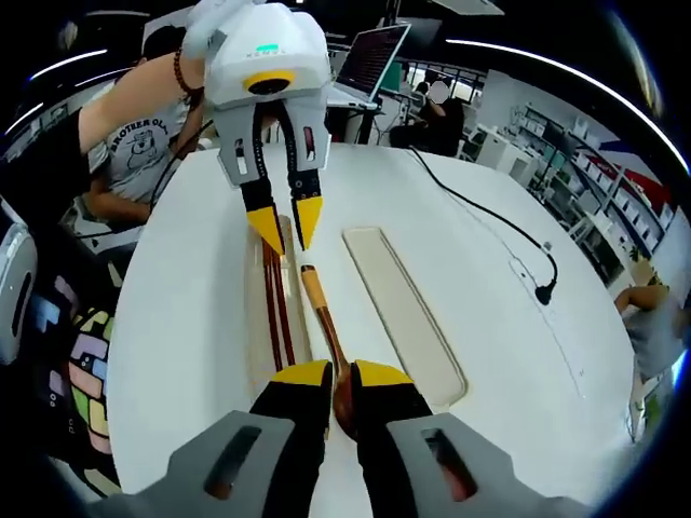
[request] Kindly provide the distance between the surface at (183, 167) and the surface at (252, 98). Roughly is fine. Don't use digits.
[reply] thirty-nine centimetres
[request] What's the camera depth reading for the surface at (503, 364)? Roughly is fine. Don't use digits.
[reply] nineteen centimetres
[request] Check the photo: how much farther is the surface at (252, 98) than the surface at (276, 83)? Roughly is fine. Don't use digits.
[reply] three centimetres
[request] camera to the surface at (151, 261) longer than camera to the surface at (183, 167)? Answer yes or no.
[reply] no
